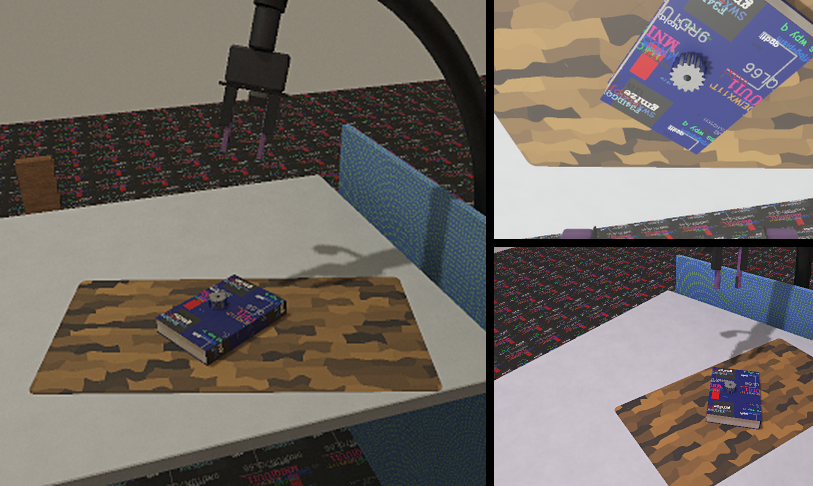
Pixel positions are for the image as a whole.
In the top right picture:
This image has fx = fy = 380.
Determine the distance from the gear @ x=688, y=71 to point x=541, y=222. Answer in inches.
20.5 inches
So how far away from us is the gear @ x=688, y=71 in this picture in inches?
14.3 inches
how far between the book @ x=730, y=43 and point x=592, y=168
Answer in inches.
12.7 inches
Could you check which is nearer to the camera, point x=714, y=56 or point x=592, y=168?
point x=714, y=56
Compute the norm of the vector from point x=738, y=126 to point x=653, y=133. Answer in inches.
4.4 inches
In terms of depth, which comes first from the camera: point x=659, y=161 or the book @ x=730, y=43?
the book @ x=730, y=43
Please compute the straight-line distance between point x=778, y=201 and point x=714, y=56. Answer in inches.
11.4 inches
